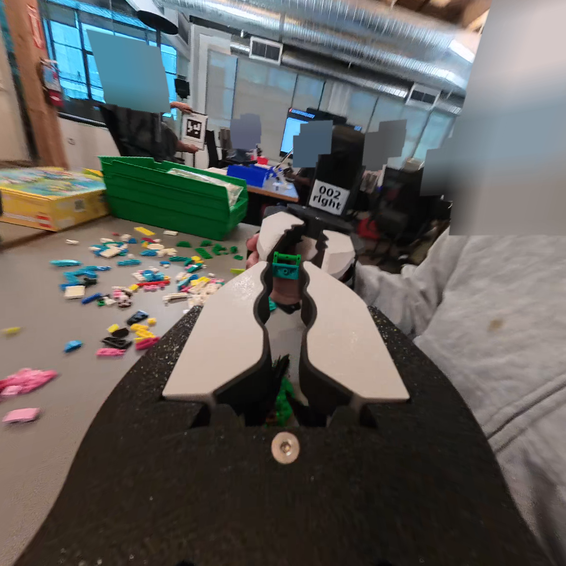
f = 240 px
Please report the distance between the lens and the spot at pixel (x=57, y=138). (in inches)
107in
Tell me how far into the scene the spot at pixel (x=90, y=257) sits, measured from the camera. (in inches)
15in
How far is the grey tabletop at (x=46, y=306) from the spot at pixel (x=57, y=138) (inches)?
148in
